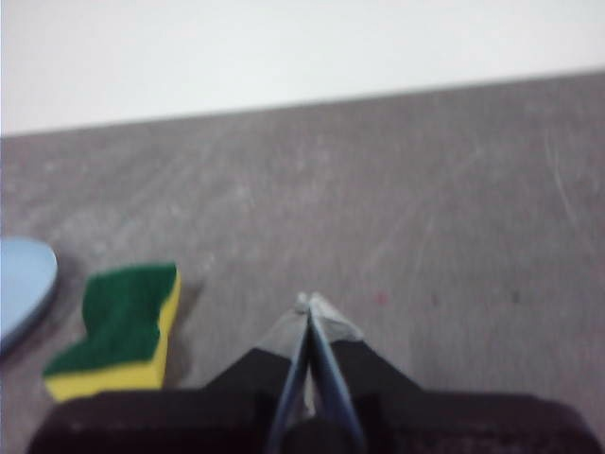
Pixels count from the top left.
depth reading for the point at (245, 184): 0.51m
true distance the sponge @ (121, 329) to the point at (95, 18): 0.66m
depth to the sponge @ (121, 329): 0.27m
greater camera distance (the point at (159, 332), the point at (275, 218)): the point at (275, 218)
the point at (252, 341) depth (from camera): 0.29m
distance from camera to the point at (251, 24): 0.71m
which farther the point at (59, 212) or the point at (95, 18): the point at (95, 18)
